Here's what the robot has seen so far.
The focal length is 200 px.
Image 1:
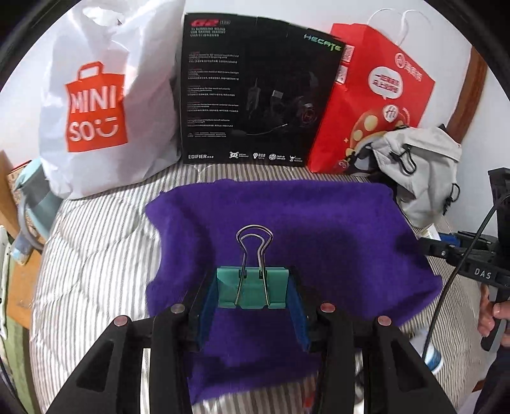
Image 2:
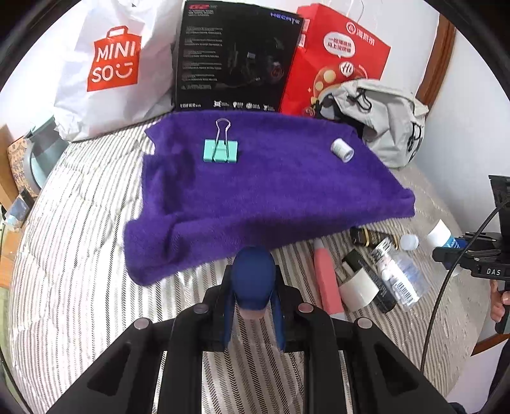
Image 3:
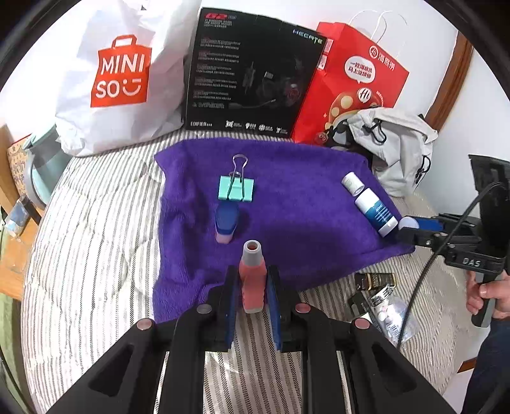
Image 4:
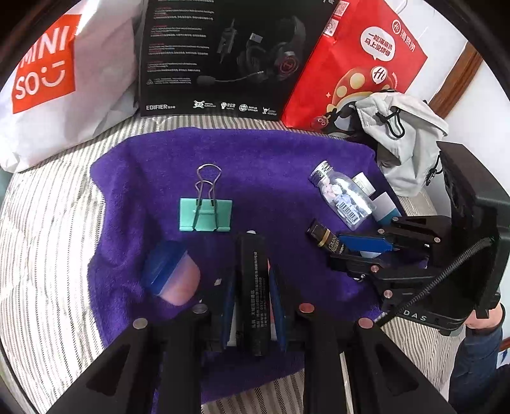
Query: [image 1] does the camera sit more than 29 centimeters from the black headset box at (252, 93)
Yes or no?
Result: No.
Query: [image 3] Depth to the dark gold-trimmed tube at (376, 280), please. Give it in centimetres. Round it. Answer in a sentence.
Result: Judging by eye, the dark gold-trimmed tube at (376, 280) is 21 centimeters from the camera.
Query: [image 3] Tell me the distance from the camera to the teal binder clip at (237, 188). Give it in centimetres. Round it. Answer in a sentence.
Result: Along the camera's viewing axis, the teal binder clip at (237, 188) is 24 centimeters out.
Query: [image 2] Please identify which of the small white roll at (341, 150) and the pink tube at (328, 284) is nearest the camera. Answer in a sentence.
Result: In the depth comparison of the small white roll at (341, 150) and the pink tube at (328, 284), the closer one is the pink tube.
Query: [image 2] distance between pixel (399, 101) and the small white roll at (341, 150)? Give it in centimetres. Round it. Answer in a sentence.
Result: The estimated distance from the small white roll at (341, 150) to pixel (399, 101) is 17 centimeters.
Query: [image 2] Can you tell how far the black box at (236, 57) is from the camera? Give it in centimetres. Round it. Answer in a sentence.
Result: The camera is separated from the black box at (236, 57) by 25 centimeters.
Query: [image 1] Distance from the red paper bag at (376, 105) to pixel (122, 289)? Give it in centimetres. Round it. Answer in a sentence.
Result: The distance separating pixel (122, 289) and the red paper bag at (376, 105) is roughly 42 centimeters.
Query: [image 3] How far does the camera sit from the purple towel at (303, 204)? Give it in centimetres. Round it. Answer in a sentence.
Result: Looking through the camera, the purple towel at (303, 204) is about 26 centimeters away.
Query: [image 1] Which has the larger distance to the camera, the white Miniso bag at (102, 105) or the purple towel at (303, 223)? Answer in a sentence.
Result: When the white Miniso bag at (102, 105) and the purple towel at (303, 223) are compared by camera distance, the farther is the purple towel.
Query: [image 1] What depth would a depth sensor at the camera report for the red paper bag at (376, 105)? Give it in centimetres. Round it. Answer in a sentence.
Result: The camera sees the red paper bag at (376, 105) at a depth of 22 centimeters.
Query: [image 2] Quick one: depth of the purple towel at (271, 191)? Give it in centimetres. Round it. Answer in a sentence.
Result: In camera coordinates, the purple towel at (271, 191) has a depth of 22 centimeters.
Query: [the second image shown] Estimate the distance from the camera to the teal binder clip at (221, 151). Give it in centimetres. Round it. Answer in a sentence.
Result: The distance from the camera to the teal binder clip at (221, 151) comes out to 23 centimeters.
